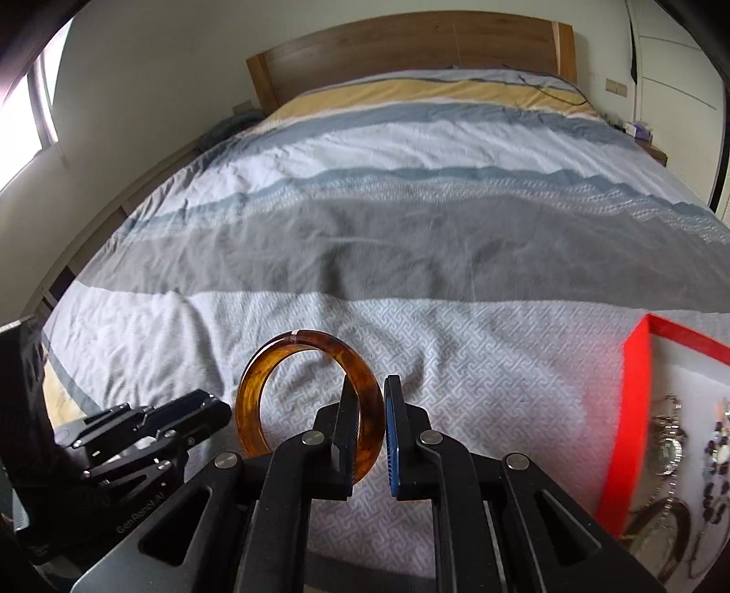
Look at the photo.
- depth at pixel (361, 73): 43.4 inches
- range to pixel (199, 218): 17.6 inches
- additional distance pixel (292, 88) beyond pixel (570, 219): 39.0 inches
- camera distance pixel (361, 187) minus pixel (356, 549): 9.2 inches
- viewer distance to pixel (211, 364): 8.0 inches
